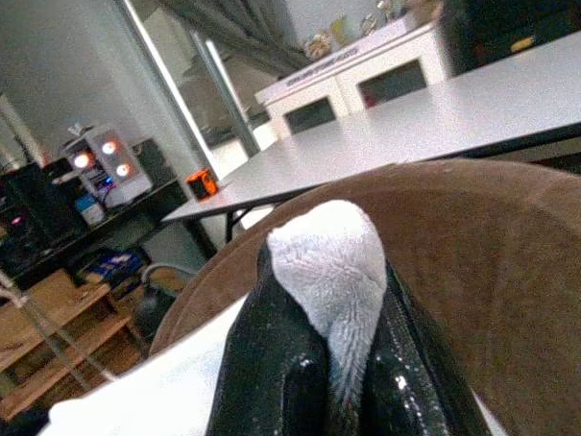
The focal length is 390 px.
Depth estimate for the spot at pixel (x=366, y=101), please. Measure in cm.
About 137.4 cm.

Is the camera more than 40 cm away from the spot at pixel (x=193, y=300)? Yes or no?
Yes.

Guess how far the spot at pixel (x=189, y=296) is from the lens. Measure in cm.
It's 77.2 cm away.

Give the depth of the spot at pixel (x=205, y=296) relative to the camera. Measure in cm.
Estimated at 76.1 cm.

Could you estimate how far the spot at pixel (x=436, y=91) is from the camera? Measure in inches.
Close to 43.2 in.

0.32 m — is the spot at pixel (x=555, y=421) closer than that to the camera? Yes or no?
No.

